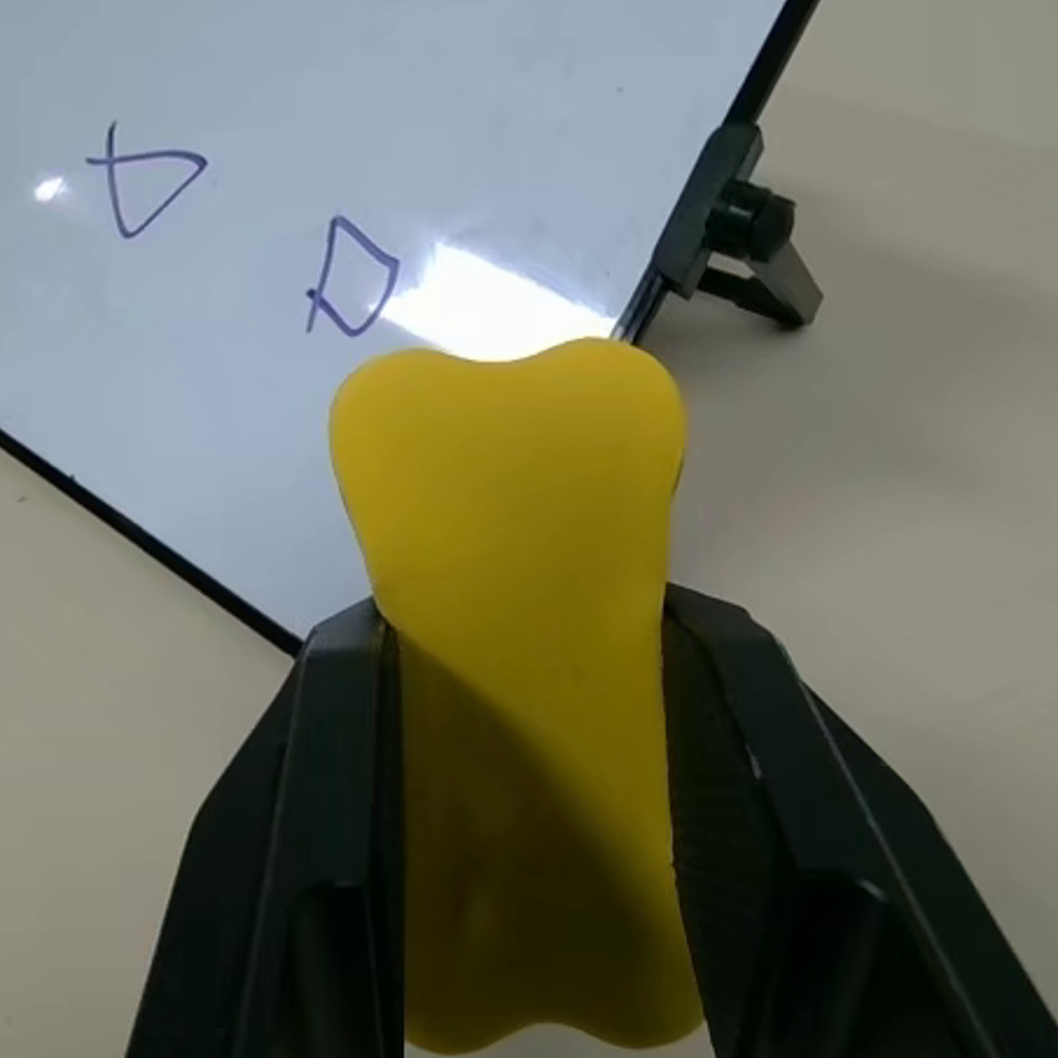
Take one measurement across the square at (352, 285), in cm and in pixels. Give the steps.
Real size ≈ 2.3 cm
Opposite edges: (339, 330), (368, 236)
Size in pixels = √((368 − 339)² + (330 − 236)²) = 98 px
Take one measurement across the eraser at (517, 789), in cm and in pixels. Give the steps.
Real size ≈ 6.6 cm
Opposite edges: (506, 360), (524, 1028)
Size in pixels = √((524 − 506)² + (1028 − 360)²) = 668 px
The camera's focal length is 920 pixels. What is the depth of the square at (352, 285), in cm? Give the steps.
Distance = focal length × real size ÷ size in pixels = 920 × 2.3 ÷ 98 = 21.6 cm
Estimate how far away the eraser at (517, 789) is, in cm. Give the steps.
Distance = focal length × real size ÷ size in pixels = 920 × 6.6 ÷ 668 = 9.1 cm
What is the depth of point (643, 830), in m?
0.089
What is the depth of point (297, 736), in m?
0.072
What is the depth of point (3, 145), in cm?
27.1
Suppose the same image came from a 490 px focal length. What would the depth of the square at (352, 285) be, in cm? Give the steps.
Distance = focal length × real size ÷ size in pixels = 490 × 2.3 ÷ 98 = 11.5 cm
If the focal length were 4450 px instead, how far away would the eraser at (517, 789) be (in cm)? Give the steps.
Distance = focal length × real size ÷ size in pixels = 4450 × 6.6 ÷ 668 = 44.0 cm
